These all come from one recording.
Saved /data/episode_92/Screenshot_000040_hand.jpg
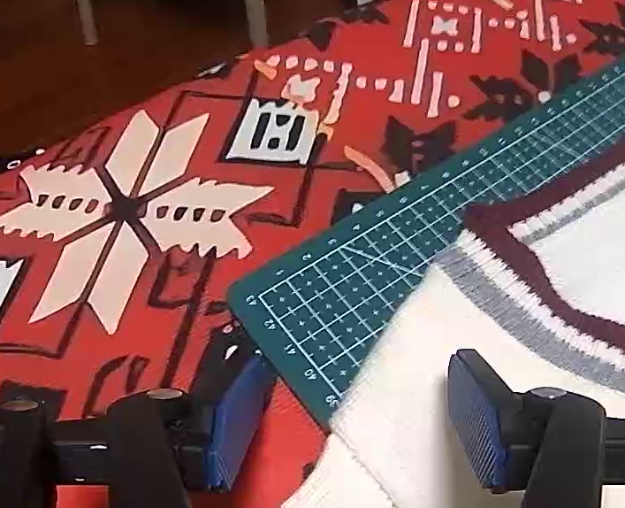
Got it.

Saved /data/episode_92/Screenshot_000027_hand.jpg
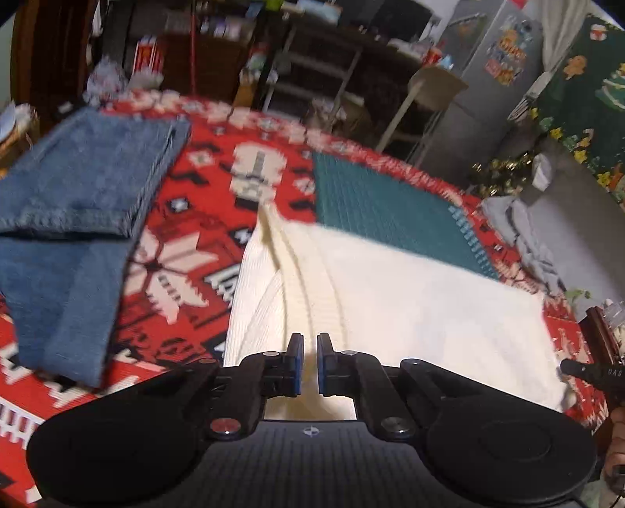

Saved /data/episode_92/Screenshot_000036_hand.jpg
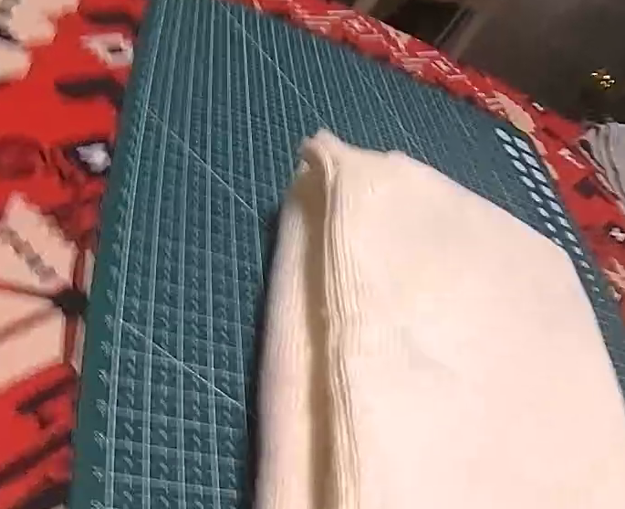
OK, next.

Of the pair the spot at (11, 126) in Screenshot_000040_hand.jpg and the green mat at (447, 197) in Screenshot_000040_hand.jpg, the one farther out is the spot at (11, 126) in Screenshot_000040_hand.jpg.
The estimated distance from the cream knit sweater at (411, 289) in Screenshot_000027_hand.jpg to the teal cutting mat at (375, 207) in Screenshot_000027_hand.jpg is 0.144m.
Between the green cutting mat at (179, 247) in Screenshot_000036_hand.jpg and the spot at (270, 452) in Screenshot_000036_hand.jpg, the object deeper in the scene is the green cutting mat at (179, 247) in Screenshot_000036_hand.jpg.
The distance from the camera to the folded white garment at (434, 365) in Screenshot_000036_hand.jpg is 0.183m.
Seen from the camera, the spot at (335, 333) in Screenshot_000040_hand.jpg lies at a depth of 0.192m.
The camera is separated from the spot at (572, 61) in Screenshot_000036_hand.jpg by 1.695m.
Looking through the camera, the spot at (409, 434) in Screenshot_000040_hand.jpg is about 0.165m away.
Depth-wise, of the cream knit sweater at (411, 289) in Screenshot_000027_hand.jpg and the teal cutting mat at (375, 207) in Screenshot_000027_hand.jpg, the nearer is the cream knit sweater.
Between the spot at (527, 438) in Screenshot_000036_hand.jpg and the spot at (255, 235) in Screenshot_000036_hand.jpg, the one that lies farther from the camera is the spot at (255, 235) in Screenshot_000036_hand.jpg.
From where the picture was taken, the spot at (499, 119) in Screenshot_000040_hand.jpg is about 0.248m away.
